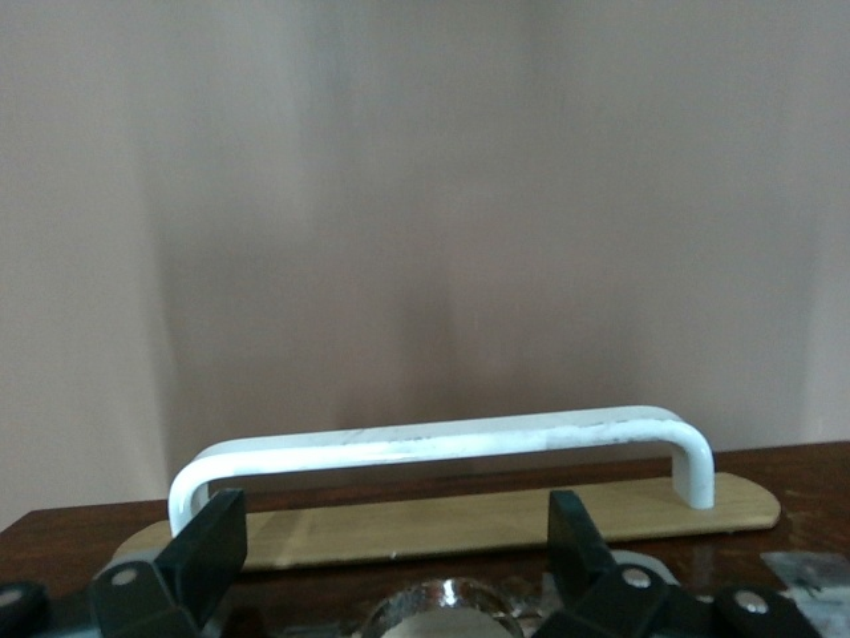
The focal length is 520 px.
finger alignment to the white handle at pixel (440, 443) ... 0.01 metres to the right / 0.02 metres up
the white handle at pixel (440, 443) depth value ... 0.17 metres
